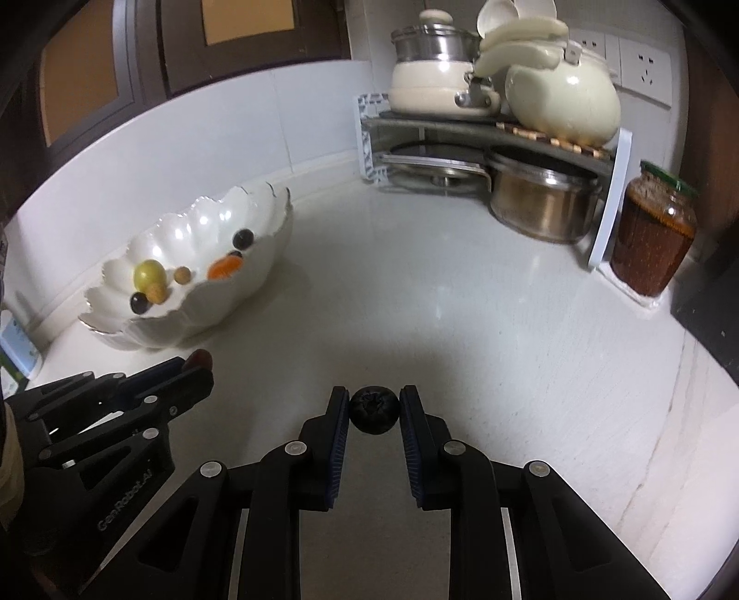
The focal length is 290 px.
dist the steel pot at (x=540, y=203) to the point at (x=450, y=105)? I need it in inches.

6.7 inches

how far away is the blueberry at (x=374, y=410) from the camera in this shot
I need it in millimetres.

112 millimetres

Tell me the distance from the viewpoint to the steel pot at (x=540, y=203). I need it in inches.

10.7 inches

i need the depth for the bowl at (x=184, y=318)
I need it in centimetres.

18.4 centimetres

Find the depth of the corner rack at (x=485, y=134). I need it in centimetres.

25.7 centimetres

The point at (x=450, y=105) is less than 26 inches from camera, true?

Yes

